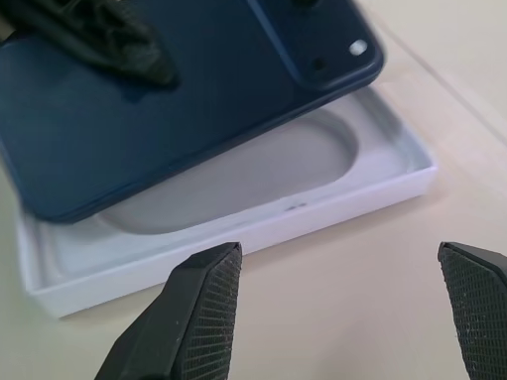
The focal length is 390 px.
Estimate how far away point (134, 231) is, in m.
0.176
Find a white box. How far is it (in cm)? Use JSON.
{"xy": [347, 160], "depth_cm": 21.4}
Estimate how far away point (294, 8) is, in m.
0.162
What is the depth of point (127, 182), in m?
0.152
